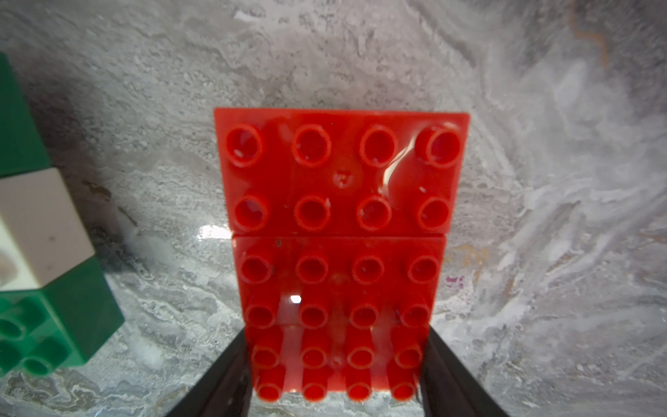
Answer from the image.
From the lens, the spot at column 451, row 181 is about 0.064 m away.
The spot at column 497, row 92 appears at a camera distance of 0.092 m.
From the spot at column 232, row 242 to the spot at column 395, row 173 it is 0.049 m.
The distance from the camera to the spot at column 56, row 23 comes out to 0.082 m.
